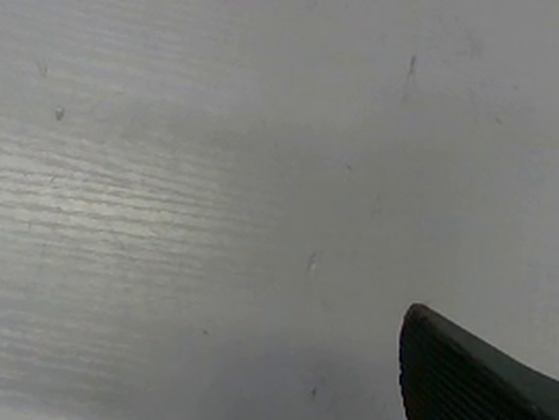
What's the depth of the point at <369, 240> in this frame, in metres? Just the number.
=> 0.252
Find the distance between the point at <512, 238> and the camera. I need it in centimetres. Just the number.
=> 25.8
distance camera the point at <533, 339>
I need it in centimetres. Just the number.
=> 25.5
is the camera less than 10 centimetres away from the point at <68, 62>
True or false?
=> False.
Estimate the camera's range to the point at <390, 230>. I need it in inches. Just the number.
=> 10.0
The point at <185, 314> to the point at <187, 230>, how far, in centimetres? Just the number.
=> 2.6
